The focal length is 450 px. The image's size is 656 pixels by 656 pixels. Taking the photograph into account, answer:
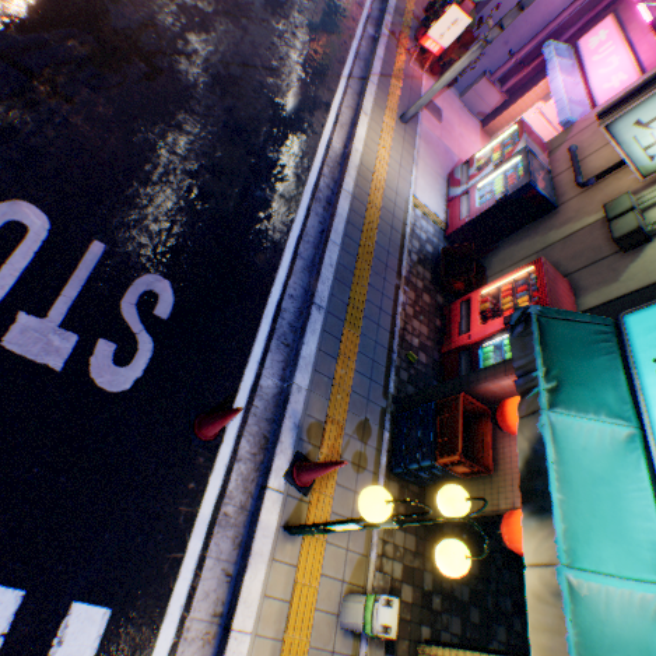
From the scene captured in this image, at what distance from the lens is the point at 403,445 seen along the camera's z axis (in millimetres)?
6355

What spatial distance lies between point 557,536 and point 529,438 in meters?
0.86

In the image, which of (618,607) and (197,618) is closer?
(618,607)

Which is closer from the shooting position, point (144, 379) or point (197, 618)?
point (197, 618)

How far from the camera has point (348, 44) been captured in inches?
441

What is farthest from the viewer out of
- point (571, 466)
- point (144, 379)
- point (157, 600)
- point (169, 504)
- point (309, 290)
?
point (309, 290)

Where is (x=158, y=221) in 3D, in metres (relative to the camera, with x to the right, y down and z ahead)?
(-2.20, -1.37, 5.80)

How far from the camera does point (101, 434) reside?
14.6 feet

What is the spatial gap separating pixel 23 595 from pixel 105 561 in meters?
0.63

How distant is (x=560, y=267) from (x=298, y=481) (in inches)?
242

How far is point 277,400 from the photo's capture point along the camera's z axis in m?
5.86

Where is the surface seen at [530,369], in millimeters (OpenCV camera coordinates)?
(1997, 416, 4417)

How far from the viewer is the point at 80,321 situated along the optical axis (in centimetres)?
473

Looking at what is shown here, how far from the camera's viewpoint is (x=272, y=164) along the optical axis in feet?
25.1

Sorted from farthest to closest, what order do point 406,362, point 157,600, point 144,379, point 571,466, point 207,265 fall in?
1. point 406,362
2. point 207,265
3. point 144,379
4. point 157,600
5. point 571,466

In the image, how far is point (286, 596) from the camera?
4751 millimetres

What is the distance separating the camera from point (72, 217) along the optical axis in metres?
5.10

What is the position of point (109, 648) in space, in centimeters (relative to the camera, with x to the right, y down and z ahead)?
(-189, 278, 385)

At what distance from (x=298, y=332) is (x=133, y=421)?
2630 millimetres

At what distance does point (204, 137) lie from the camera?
6890 millimetres

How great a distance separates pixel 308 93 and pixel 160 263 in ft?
18.5

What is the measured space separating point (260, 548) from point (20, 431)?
2624 millimetres

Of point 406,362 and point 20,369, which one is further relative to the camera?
point 406,362
